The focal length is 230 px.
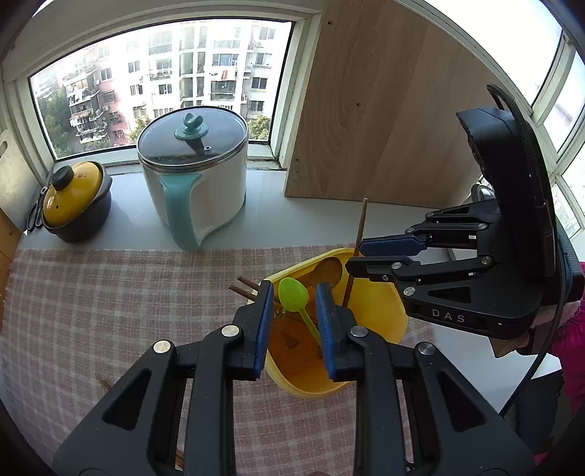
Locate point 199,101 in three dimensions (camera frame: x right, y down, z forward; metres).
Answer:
(-0.193, -0.266, 0.380)

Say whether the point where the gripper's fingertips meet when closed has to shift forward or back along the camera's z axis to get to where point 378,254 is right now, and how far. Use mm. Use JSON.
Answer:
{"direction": "forward", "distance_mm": 53}

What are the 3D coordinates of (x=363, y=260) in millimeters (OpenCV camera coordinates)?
(54, 22, 167)

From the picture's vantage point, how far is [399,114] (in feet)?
1.099

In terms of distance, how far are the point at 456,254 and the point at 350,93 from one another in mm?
409

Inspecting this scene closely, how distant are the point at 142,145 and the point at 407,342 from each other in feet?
1.691

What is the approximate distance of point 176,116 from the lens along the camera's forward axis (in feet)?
0.967

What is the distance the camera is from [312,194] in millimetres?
452

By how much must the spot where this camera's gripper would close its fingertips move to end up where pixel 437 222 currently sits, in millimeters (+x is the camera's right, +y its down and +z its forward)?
(120, -42, 31)

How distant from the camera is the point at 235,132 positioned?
0.292 metres

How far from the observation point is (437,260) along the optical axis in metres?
0.441

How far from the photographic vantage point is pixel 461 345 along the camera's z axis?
0.325 metres

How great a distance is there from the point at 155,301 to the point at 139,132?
1.251 ft

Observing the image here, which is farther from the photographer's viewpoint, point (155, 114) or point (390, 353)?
point (155, 114)

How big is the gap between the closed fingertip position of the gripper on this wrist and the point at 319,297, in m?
0.026

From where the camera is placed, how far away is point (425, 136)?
1.221ft

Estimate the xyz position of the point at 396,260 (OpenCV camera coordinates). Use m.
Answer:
(0.073, 0.021, 0.146)

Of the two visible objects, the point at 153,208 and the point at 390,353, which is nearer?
the point at 390,353

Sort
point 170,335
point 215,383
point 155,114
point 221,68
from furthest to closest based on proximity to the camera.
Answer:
1. point 155,114
2. point 221,68
3. point 170,335
4. point 215,383

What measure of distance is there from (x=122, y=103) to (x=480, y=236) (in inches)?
23.69

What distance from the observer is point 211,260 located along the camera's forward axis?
336mm

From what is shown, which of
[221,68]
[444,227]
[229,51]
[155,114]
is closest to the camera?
[444,227]

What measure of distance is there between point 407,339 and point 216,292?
0.325 metres

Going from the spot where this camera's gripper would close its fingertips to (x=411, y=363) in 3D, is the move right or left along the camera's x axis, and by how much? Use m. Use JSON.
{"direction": "right", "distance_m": 0.043}

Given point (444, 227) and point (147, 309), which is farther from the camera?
point (147, 309)

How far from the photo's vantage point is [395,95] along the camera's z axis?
1.008ft

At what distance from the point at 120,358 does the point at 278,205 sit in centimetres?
38.7
